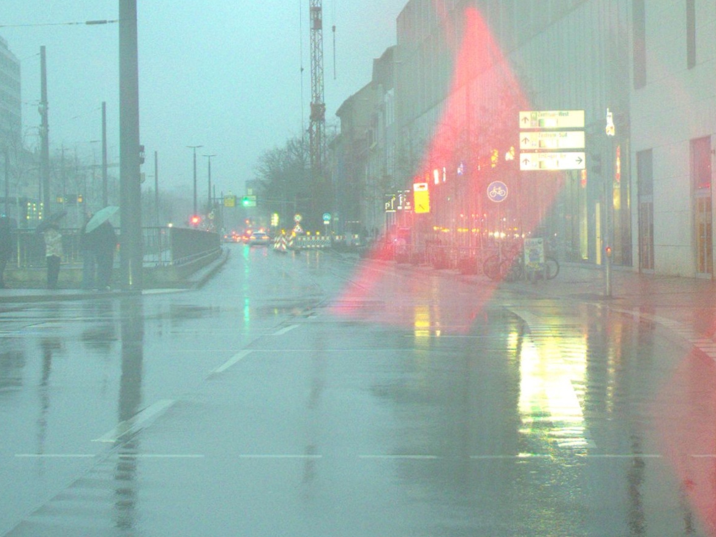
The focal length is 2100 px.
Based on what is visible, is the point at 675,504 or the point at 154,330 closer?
the point at 154,330

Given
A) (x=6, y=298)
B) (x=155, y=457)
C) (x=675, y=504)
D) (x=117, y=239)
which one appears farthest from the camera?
(x=675, y=504)

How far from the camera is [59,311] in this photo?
39712 millimetres

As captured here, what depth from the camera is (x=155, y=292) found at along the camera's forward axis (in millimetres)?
43464

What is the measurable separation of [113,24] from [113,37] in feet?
0.82

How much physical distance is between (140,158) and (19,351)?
7.37 meters

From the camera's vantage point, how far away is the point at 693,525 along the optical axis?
55.8 metres

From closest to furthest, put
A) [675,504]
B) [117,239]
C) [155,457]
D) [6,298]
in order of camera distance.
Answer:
[155,457], [6,298], [117,239], [675,504]

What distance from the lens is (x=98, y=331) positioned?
39.8 meters

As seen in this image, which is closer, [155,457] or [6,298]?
[155,457]

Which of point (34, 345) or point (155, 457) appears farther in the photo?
point (34, 345)

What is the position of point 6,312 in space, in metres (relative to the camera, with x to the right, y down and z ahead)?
(-6.61, 0.82, 39.54)

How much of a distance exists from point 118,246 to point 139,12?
5196 mm

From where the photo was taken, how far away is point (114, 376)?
130 ft

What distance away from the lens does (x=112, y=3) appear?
3960 cm

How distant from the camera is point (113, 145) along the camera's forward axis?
39.7 metres

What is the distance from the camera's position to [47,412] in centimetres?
3964

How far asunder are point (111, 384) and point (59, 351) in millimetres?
1147

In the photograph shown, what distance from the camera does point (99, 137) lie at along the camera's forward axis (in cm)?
3985

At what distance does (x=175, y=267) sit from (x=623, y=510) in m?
13.9

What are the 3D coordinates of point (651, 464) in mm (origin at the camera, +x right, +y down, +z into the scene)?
(7864, 5226, 56279)

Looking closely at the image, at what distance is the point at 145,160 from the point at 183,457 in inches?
1301

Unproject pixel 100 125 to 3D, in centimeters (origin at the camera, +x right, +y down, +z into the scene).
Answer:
(-488, -269, 3981)
